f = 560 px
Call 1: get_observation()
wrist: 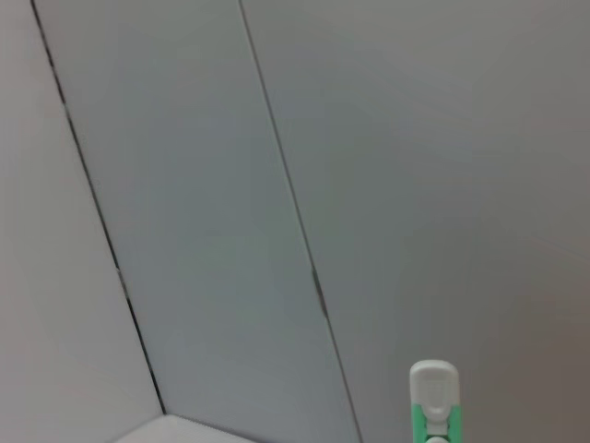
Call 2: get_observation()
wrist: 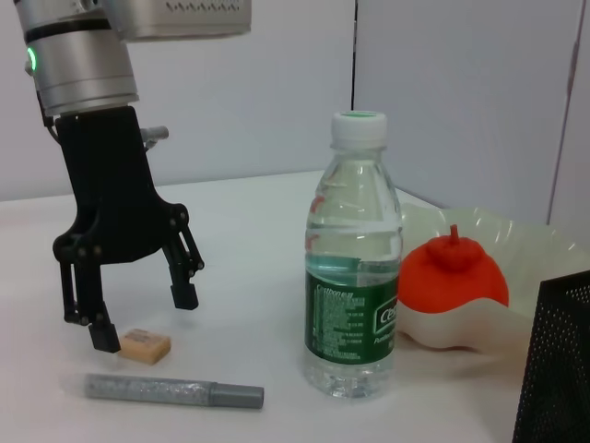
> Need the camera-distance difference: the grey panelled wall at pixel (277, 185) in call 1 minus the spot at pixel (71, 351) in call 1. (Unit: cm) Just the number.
-24.1
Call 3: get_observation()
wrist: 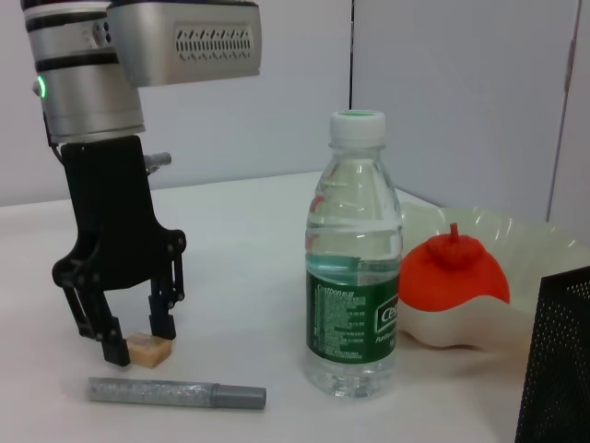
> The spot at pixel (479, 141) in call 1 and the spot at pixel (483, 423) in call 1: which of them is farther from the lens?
spot at pixel (483, 423) in call 1
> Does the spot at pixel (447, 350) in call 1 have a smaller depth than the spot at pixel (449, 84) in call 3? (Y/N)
Y
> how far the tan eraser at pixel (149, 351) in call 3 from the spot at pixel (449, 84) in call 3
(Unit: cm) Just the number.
49.1
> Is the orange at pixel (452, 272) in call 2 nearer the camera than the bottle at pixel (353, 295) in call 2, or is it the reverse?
bottle
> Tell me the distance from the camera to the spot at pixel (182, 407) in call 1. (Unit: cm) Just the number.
80.5
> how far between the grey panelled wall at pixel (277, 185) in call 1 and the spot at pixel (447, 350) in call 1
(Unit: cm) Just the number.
21.0
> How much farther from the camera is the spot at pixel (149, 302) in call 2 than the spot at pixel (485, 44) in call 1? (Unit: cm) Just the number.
13.1
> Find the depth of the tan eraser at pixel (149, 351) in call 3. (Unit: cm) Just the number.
38.9
